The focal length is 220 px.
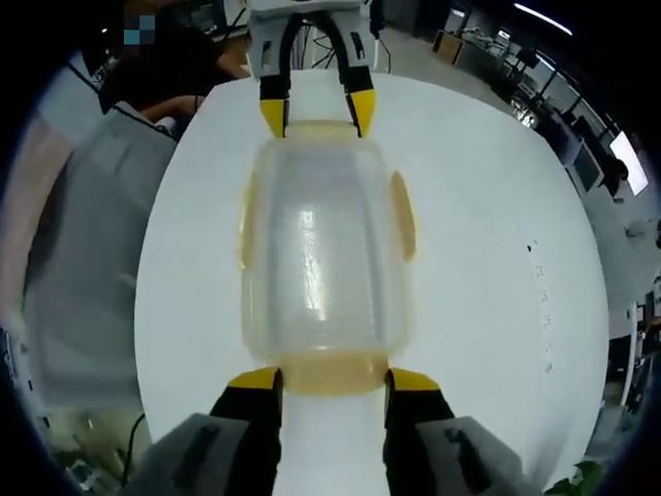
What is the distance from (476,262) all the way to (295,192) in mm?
230

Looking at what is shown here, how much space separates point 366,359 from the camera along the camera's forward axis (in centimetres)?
11.1

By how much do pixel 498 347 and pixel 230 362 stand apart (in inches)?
12.17

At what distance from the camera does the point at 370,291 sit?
0.187m

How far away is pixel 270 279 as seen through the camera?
185mm

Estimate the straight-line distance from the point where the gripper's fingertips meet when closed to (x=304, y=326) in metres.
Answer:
0.060

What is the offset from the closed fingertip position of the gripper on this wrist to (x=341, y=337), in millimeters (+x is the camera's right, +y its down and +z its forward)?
(-3, 5, 47)

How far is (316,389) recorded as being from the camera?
0.110 meters

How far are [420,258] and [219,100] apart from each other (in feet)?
1.609

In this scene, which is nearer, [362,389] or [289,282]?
[362,389]

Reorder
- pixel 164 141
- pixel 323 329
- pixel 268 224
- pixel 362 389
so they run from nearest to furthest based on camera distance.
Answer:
pixel 362 389
pixel 323 329
pixel 268 224
pixel 164 141

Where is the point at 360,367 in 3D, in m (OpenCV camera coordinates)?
(0.016, 0.056, 0.110)

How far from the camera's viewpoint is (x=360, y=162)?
0.729 ft

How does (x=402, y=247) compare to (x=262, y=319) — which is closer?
(x=262, y=319)

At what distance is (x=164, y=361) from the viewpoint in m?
0.174

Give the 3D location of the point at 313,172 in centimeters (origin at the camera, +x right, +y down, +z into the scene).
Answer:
(-1.9, -9.9, 21.4)

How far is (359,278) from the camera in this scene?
0.188 meters

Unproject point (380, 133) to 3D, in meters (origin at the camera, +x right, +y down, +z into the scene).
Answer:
(0.076, -0.206, 0.288)

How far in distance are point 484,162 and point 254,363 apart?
0.472 metres

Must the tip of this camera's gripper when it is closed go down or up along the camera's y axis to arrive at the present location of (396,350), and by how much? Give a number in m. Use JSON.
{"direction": "down", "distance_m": 0.028}

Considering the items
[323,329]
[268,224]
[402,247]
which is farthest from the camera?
[402,247]

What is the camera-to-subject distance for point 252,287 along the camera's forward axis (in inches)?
7.44

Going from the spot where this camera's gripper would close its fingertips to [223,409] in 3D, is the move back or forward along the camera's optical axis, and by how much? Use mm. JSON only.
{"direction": "back", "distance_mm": 64}

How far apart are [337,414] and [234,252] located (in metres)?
0.197

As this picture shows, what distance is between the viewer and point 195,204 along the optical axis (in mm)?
234

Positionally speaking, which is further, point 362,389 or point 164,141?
point 164,141

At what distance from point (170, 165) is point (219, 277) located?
0.761ft
